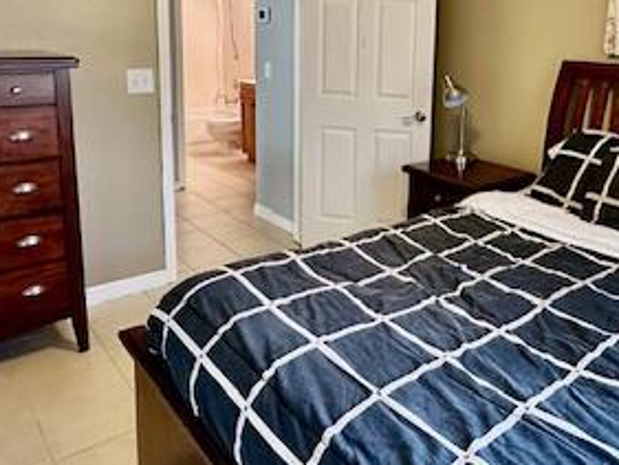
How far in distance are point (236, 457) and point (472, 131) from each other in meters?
2.43

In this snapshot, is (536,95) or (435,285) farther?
(536,95)

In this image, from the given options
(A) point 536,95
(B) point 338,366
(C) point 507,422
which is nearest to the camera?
(C) point 507,422

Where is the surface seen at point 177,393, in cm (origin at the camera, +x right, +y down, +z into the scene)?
(-30, 37, 162)

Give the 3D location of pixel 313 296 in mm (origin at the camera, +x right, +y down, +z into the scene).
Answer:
(33, 151, 1579)

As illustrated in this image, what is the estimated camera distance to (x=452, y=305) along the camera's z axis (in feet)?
4.99

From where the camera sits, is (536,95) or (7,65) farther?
(536,95)

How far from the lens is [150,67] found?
3.01 metres

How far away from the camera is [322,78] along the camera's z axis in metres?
3.40

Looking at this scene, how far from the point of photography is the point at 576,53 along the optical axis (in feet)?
8.25

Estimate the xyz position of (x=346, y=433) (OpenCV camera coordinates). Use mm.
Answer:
(85, 342, 1103)

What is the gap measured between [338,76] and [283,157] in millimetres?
919

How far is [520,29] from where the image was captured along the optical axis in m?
2.76

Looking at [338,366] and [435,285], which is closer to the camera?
[338,366]

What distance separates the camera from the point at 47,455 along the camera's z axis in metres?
2.26

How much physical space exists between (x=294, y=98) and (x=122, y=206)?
1.25 m

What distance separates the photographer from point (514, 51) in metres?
2.84

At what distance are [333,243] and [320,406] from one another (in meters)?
0.82

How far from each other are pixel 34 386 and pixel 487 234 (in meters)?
1.86

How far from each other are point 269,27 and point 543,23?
2019 millimetres

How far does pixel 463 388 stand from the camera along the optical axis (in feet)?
3.86

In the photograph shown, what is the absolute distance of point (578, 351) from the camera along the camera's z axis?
1.27m

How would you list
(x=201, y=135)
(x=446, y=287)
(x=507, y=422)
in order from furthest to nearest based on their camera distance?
1. (x=201, y=135)
2. (x=446, y=287)
3. (x=507, y=422)
